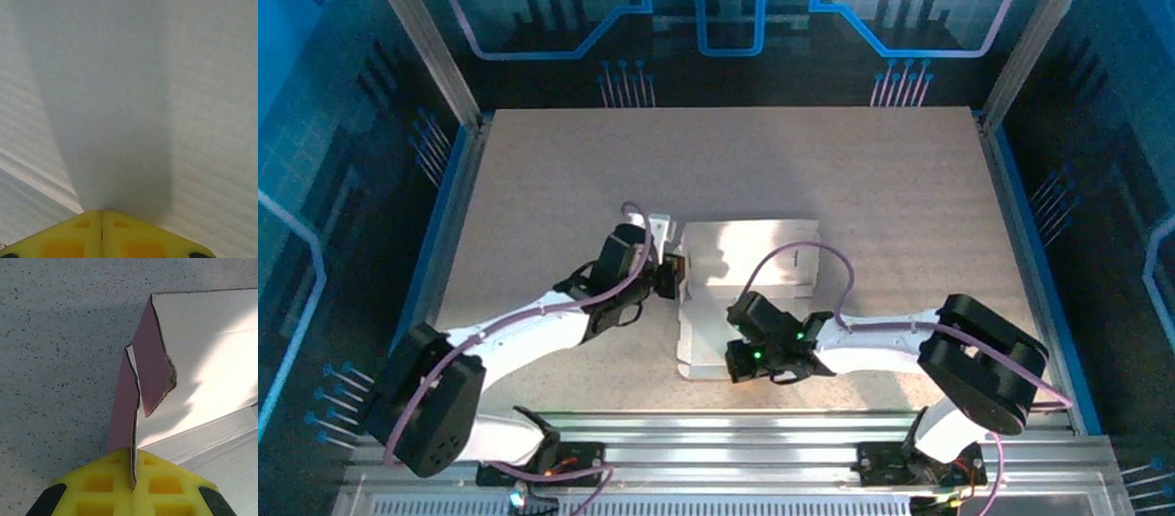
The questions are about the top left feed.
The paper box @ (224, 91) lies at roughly 79 mm from the camera.
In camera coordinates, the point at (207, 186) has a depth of 84 mm.
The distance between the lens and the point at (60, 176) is 99 mm.
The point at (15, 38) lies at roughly 97 mm from the camera.
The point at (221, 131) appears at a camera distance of 81 mm.
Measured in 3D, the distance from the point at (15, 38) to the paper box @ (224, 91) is 74 mm.
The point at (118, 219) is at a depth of 83 mm.
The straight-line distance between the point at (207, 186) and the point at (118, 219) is 28 mm.
